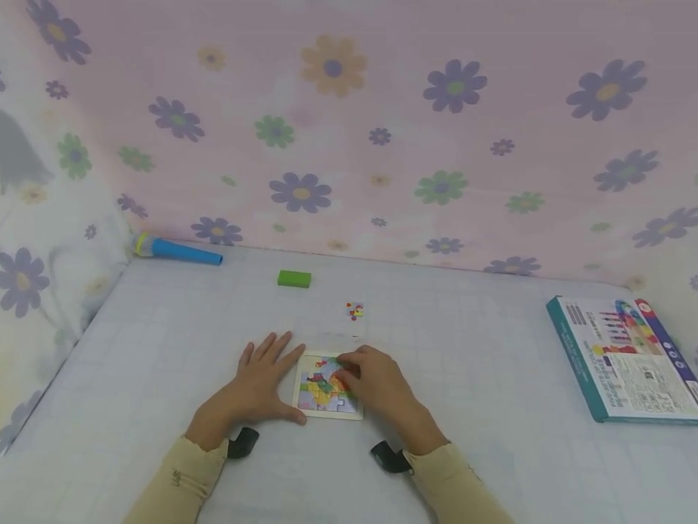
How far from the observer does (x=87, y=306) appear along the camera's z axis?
1.849ft

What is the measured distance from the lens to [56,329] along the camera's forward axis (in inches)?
19.17

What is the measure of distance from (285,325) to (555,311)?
48.8 centimetres

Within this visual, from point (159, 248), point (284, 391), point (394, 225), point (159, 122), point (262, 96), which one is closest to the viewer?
point (262, 96)

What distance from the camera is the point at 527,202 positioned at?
522mm

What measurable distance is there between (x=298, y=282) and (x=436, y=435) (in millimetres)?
359

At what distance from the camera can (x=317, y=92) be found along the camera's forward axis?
386 millimetres

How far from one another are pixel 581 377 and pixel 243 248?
0.650 meters

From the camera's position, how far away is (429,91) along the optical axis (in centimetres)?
38.1

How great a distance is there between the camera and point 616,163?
0.444 metres

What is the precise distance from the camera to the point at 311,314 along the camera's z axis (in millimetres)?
618

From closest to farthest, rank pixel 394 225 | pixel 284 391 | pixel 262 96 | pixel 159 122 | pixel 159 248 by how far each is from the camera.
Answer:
pixel 262 96 < pixel 159 122 < pixel 284 391 < pixel 394 225 < pixel 159 248

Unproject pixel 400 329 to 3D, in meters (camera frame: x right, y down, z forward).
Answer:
(0.091, 0.133, 0.614)

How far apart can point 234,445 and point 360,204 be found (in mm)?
422

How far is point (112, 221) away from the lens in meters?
0.578

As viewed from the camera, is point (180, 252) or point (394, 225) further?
point (180, 252)

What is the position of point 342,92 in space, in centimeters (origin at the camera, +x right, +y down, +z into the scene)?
(-0.8, -21.2, 38.4)

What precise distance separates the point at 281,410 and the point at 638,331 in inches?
23.86

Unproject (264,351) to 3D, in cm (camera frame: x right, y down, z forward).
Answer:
(-13.8, 16.1, 54.9)

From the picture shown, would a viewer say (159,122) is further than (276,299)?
No

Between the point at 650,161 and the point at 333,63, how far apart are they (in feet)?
1.369

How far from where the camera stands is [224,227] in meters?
0.658

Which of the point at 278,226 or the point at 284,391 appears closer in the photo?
the point at 284,391
